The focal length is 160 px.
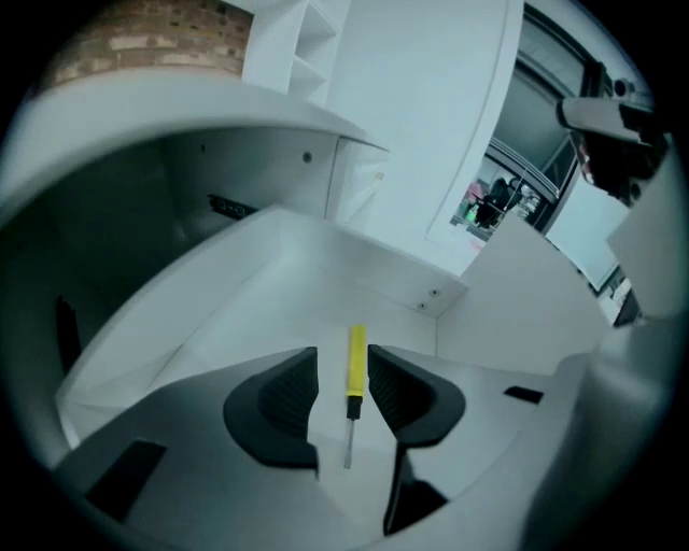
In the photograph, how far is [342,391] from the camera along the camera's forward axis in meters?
0.146

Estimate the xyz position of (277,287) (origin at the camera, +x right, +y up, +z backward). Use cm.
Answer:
(-9.3, -2.3, -21.7)

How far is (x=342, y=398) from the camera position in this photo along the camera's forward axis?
0.461 ft

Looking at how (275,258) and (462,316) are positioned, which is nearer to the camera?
(462,316)

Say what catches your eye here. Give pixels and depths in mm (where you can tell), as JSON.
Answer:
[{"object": "screwdriver", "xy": [356, 371]}, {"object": "drawer", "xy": [268, 270], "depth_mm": 234}]

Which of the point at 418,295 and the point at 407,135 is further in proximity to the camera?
the point at 407,135

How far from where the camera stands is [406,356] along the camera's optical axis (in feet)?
0.248

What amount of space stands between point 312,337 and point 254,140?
0.278 m

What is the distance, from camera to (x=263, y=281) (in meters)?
0.219

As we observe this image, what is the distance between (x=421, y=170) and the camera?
0.813 m

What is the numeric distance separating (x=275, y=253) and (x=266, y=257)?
0.063 ft

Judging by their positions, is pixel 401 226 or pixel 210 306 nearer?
pixel 210 306

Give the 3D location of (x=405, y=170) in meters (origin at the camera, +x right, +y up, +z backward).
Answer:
(0.364, 0.604, -0.842)

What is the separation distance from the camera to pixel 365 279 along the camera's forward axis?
0.243m

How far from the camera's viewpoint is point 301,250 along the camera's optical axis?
0.829ft

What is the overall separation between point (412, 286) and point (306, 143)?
0.779 ft

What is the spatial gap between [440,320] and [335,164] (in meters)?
0.268

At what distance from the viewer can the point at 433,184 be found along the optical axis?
840mm
